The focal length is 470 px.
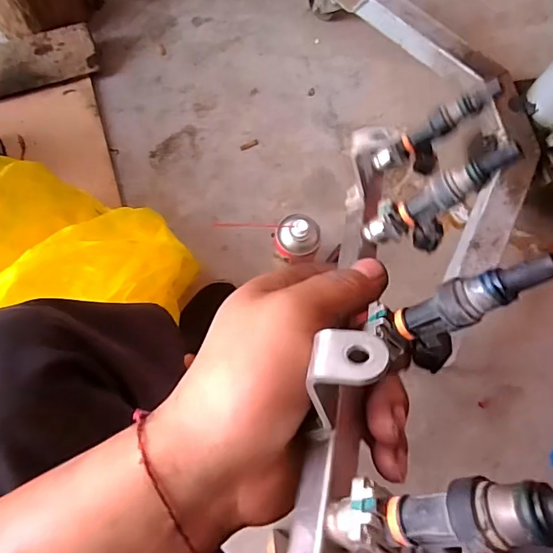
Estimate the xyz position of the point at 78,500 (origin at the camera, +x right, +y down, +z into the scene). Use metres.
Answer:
(-0.073, 0.082, 0.173)

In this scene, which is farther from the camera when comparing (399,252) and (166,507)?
(399,252)

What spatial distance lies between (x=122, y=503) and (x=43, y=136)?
0.853 m

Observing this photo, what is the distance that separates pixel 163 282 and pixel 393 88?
57.3cm

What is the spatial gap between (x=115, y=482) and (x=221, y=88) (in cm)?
85.5

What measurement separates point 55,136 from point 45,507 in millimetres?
832

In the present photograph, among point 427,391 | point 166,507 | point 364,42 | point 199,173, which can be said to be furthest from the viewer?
point 364,42

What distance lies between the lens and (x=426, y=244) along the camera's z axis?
25.4 centimetres

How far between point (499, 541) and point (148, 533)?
0.114m

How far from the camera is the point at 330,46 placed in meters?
0.939

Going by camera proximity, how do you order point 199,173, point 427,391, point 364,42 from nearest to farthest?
point 427,391, point 199,173, point 364,42

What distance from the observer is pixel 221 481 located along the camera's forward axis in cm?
17.6

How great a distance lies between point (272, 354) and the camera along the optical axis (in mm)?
176

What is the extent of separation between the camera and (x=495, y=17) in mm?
1032

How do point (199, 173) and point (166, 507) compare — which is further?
point (199, 173)

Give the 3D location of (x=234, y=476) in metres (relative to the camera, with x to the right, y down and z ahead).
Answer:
(-0.016, 0.073, 0.177)

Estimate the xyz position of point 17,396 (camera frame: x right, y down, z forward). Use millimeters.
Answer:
(-136, 62, 238)

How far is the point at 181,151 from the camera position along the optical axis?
863 millimetres

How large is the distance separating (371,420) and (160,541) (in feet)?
0.295

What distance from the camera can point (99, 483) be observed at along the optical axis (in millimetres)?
174

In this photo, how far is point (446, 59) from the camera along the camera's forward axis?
790 millimetres

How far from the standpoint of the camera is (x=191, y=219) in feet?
2.636
